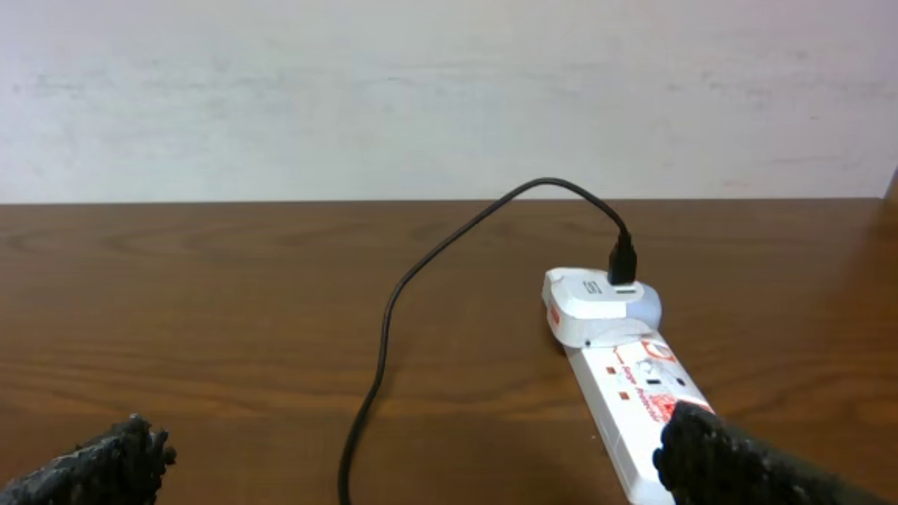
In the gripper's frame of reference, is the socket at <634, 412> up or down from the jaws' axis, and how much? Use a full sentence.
For the arm to point straight at the socket at <634, 412>, its up/down shift in the tool frame is 0.117 metres down.
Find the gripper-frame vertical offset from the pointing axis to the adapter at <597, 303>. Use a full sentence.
The up/down move of the end effector in its own frame that lines it up with the adapter at <597, 303> is 0.080 metres down.
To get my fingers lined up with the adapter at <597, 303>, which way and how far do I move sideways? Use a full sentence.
I need to move sideways to line up with the adapter at <597, 303>, and the move is 0.129 metres to the right.
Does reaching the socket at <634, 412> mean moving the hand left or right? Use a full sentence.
Relative to my fingers, the socket at <634, 412> is on my right.
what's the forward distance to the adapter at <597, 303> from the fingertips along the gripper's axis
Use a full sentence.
Projected onto the approach axis, the distance from the fingertips to the adapter at <597, 303> comes to 0.219 metres.
